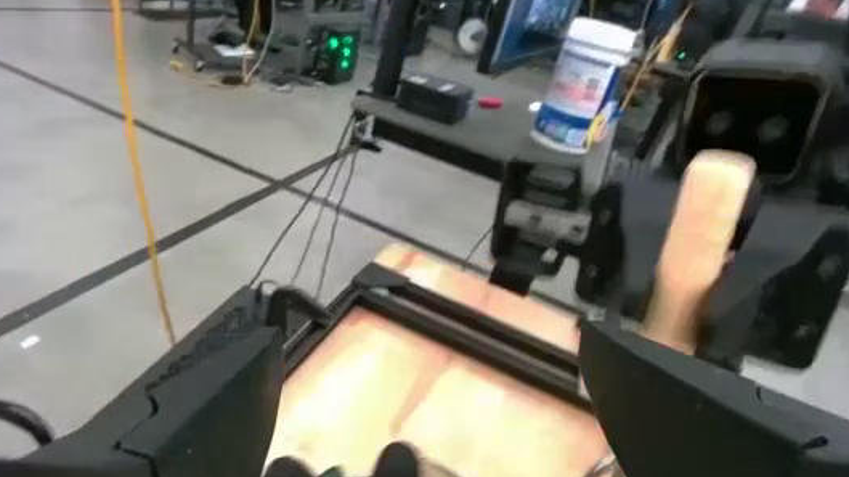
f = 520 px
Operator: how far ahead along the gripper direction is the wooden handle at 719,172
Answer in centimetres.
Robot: That'd be 5.0 centimetres.
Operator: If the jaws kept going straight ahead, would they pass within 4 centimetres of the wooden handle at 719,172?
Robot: no
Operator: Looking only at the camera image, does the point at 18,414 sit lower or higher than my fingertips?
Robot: The point at 18,414 is lower in the camera image.
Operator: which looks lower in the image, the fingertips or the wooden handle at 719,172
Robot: In the image, the fingertips appear lower than the wooden handle at 719,172.
